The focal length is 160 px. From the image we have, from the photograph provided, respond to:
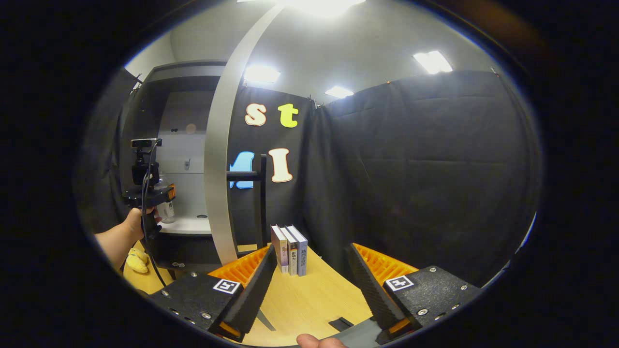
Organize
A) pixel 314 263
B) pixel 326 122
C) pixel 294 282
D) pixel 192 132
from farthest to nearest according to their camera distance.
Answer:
pixel 326 122 > pixel 192 132 > pixel 314 263 > pixel 294 282

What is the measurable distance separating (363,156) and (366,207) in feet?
1.148

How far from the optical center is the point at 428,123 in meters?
0.568

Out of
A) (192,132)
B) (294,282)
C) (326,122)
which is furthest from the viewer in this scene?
(326,122)

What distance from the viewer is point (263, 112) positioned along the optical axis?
3.920 ft

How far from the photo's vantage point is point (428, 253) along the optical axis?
1.685 feet

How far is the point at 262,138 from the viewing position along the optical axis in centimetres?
115.8

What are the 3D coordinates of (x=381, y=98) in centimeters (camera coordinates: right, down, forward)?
(46.1, -57.6, 79.3)

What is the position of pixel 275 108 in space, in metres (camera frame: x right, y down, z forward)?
(-0.318, -0.724, 1.256)

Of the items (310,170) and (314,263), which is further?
(310,170)

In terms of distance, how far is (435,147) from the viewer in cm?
54.3

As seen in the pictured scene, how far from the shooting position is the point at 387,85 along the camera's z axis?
2.457 ft

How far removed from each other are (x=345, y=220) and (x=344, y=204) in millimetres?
119

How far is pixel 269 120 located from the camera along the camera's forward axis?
121.4cm

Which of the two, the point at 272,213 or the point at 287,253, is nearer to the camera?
the point at 287,253

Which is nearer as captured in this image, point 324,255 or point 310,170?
point 324,255

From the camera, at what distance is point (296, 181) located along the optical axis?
1.221m

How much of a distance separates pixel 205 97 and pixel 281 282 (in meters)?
1.523

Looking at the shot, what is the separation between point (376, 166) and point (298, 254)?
670 mm

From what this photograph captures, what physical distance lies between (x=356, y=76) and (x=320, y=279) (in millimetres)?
3419

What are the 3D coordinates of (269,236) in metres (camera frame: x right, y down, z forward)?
(-0.298, 0.488, 1.035)

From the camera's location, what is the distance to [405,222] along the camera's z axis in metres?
0.663

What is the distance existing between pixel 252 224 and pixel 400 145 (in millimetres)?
1093
